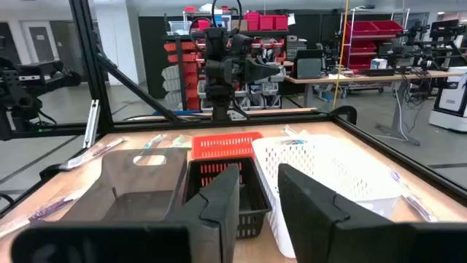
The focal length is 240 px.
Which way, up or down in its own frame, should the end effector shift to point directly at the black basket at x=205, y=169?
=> Down.
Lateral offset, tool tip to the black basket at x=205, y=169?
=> Left 6.3 cm.
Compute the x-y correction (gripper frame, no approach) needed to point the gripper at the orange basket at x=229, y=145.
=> Left 2.2 cm, then down 13.6 cm.
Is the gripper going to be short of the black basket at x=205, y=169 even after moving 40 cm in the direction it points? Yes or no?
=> No.
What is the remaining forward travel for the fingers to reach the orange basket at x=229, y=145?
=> Around 34.0 cm.
